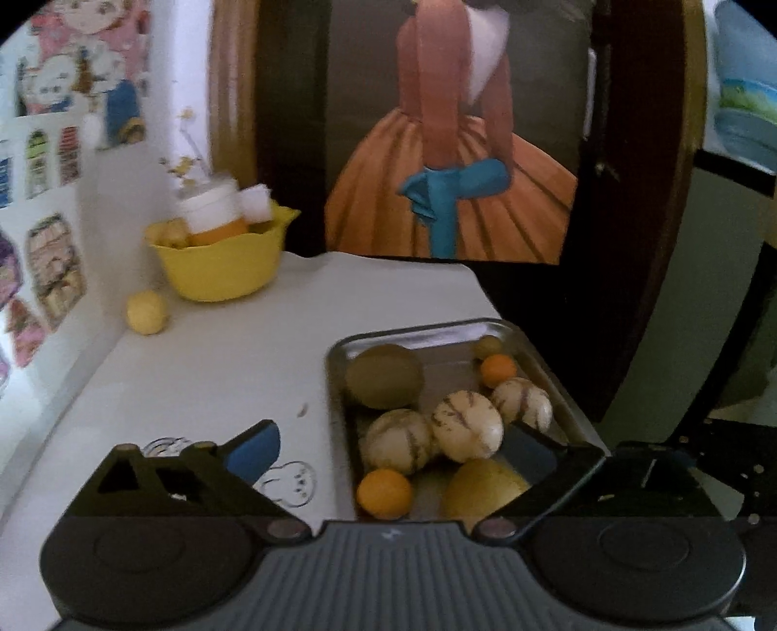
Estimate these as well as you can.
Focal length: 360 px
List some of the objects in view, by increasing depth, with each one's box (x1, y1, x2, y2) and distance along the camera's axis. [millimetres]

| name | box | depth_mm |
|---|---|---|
| yellow round fruit | [441, 459, 529, 532] | 181 |
| orange fruit | [356, 468, 413, 520] | 204 |
| striped white melon | [432, 391, 504, 463] | 223 |
| striped white melon | [362, 409, 436, 475] | 230 |
| striped white melon | [491, 377, 553, 433] | 253 |
| brown kiwi fruit | [345, 344, 424, 410] | 282 |
| orange fruit | [480, 354, 518, 389] | 306 |
| yellow round fruit | [126, 290, 169, 335] | 350 |
| metal tray | [326, 319, 604, 521] | 367 |
| white plastic jar | [176, 176, 248, 246] | 383 |
| yellow basket | [149, 202, 300, 302] | 400 |
| yellow round fruit | [144, 222, 167, 245] | 402 |
| yellow round fruit | [162, 218, 190, 249] | 403 |

